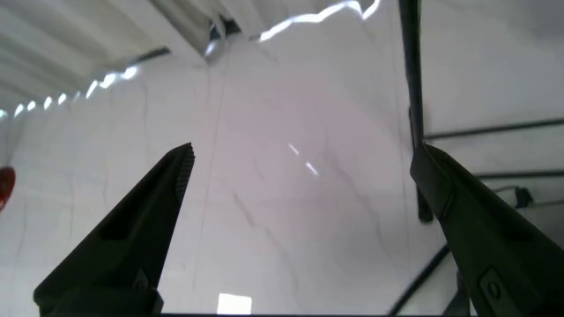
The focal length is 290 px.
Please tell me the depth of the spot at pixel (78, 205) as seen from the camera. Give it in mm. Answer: 1575 mm.
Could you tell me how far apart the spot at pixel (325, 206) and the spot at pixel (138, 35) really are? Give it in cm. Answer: 130.2 cm.
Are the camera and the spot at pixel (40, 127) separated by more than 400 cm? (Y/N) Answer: N.
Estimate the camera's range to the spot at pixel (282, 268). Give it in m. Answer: 1.023 m.
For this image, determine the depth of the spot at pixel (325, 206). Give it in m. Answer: 1.031 m.
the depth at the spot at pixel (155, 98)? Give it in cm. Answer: 159.9 cm.
